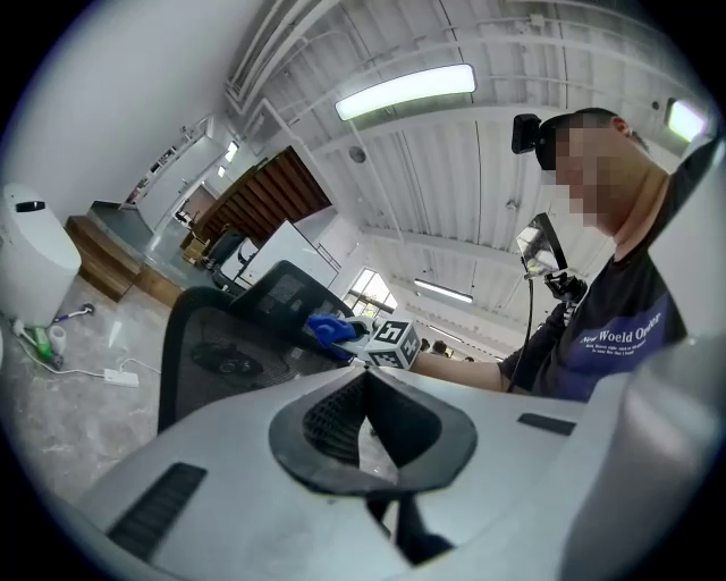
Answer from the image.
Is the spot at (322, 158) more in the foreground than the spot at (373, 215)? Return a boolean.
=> True
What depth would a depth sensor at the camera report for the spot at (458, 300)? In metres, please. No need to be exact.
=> 3.7
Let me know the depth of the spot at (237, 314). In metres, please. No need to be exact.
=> 0.3
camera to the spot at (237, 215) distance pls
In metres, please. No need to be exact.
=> 3.1
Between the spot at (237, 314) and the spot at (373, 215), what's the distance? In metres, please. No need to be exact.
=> 3.0
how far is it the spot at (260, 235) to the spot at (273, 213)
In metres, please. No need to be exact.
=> 0.7
